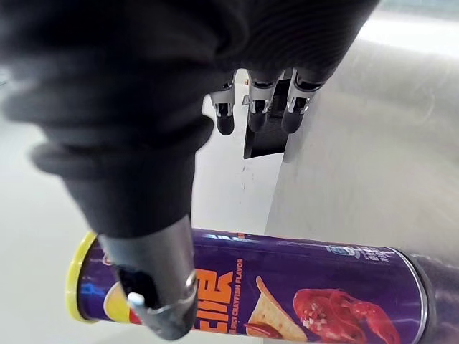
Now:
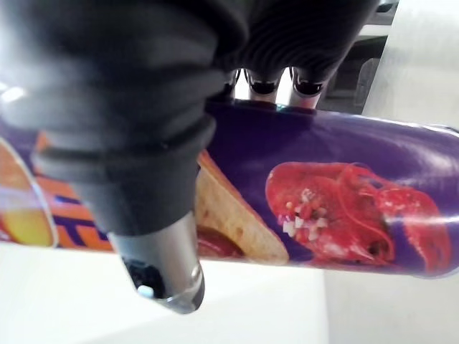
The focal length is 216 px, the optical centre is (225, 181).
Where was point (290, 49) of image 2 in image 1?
on the gripper
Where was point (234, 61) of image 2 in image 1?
on the gripper
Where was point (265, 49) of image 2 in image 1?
on the gripper
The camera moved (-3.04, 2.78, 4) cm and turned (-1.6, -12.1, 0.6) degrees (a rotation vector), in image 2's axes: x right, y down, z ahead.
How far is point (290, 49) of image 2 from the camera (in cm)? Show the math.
Match in image 1: it moves with the camera, so can't triangulate
Depth by eye ≈ 7.1 cm
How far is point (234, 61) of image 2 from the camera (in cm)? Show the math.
Match in image 1: it moves with the camera, so can't triangulate
Depth by eye ≈ 7.2 cm
